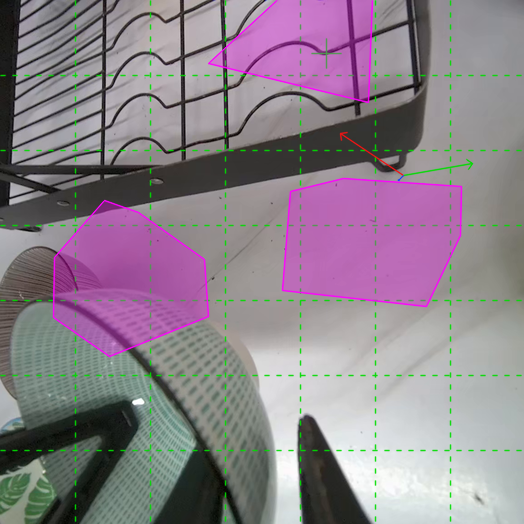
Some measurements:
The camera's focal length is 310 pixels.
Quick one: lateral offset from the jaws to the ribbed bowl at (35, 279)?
Left: 188 millimeters
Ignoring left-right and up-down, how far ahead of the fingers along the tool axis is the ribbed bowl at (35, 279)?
Roughly 170 millimeters
